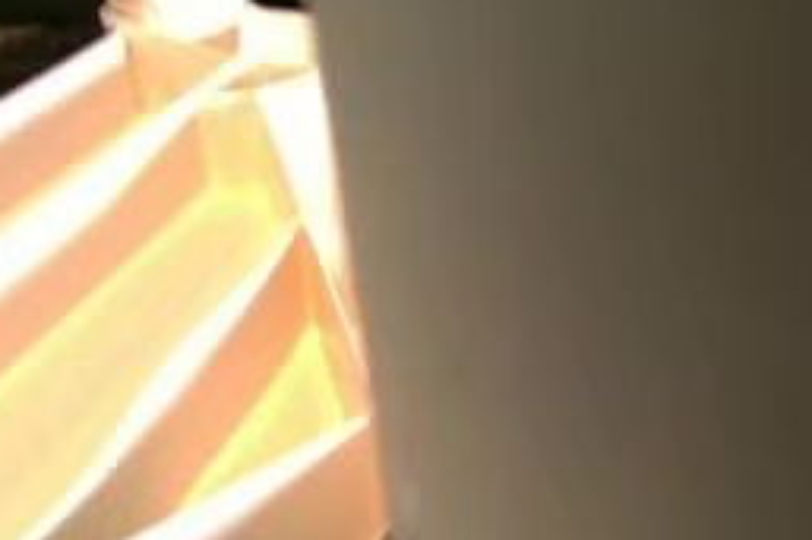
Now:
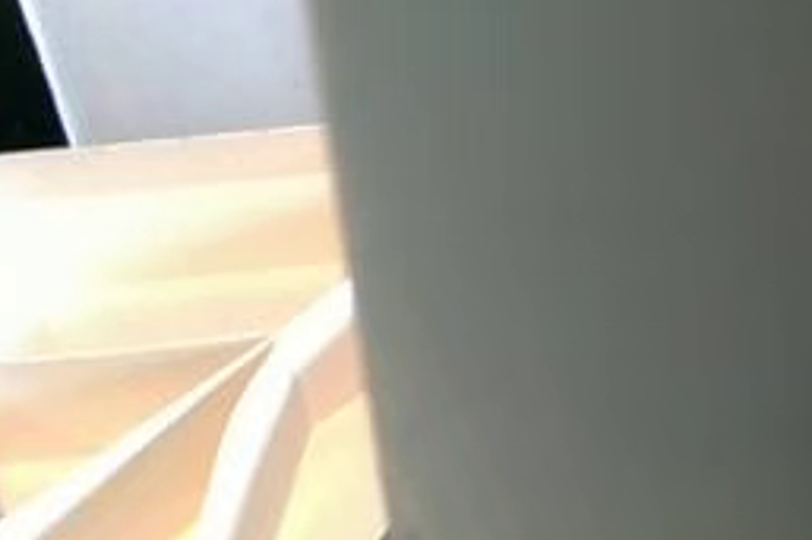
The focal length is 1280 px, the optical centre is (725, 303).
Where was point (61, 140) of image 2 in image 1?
hidden
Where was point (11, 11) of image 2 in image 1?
out of view
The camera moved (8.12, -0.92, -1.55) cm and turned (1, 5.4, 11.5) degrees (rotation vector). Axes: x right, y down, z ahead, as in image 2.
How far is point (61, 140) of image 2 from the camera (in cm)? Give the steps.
Same point in image 1: hidden, so can't triangulate
Estimated depth ≈ 57.4 cm
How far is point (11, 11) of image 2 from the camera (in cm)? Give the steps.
Same point in image 1: out of view, so can't triangulate
Estimated depth ≈ 55.3 cm
